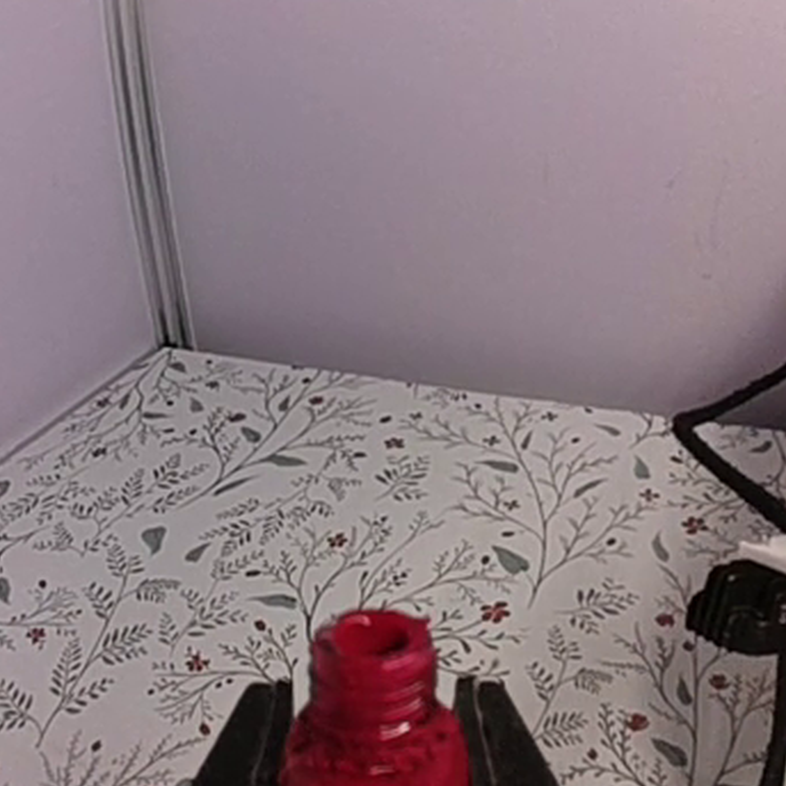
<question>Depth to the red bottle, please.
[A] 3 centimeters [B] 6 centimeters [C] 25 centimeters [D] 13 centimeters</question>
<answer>[B]</answer>
